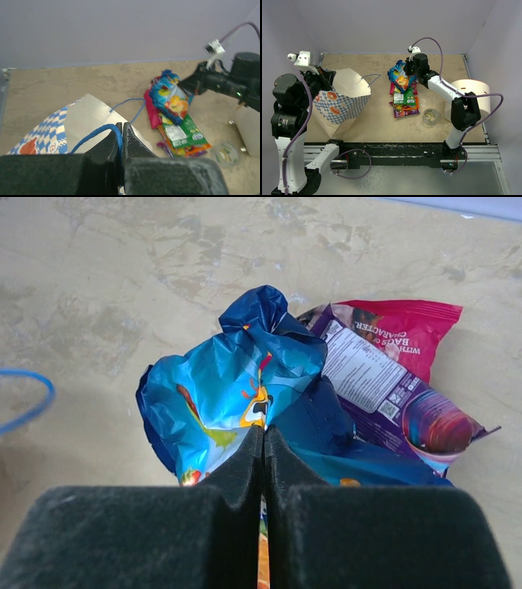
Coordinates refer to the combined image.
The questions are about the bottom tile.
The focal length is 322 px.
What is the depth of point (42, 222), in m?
0.45
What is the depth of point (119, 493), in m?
0.03
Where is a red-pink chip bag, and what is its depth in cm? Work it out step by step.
Position in the image: (407, 332)
Edge pixels: (352, 300), (439, 342)
Size in pixels = √((439 − 352)² + (342 − 300)²) = 97 px
Actual size ≈ 8.1 cm
Distance from the camera = focal length × actual size ÷ size in pixels = 322 × 8.1 ÷ 97 = 26.9 cm
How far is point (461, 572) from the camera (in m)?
0.03
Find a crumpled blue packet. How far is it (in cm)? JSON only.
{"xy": [220, 389], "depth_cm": 16.9}
